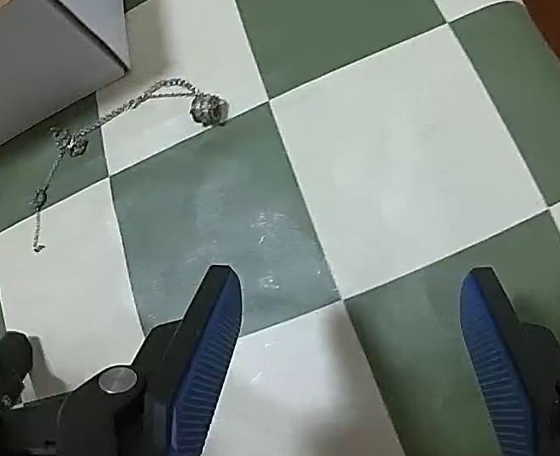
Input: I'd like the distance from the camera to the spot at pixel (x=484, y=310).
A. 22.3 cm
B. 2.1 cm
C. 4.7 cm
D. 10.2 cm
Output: D.
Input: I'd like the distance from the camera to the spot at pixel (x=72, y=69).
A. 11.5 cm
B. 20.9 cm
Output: B.
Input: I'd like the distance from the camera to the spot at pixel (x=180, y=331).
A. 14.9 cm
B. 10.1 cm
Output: B.
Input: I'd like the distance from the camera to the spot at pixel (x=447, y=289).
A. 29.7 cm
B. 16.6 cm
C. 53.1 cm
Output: B.
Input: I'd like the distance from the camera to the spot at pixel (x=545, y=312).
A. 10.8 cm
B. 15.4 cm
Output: B.
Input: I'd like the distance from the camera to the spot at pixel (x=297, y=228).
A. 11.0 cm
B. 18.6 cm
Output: B.
